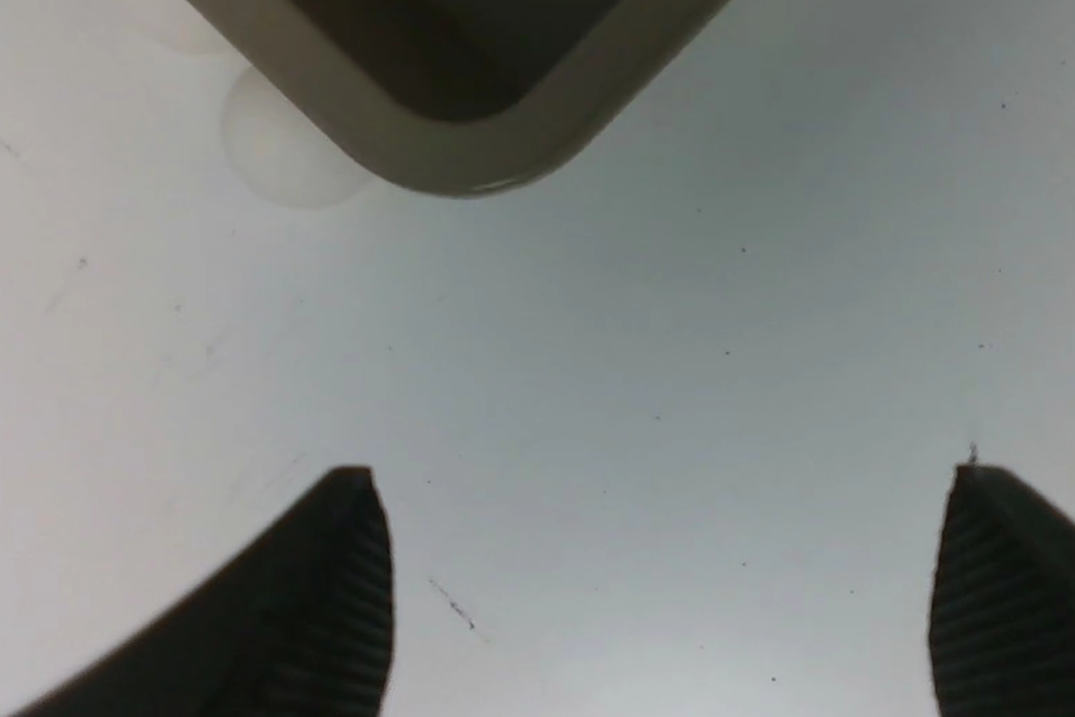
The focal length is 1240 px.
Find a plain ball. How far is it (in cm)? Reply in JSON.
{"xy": [295, 167], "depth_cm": 32.5}
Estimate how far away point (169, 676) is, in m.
0.079
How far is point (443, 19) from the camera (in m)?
0.330
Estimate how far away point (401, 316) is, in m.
0.325
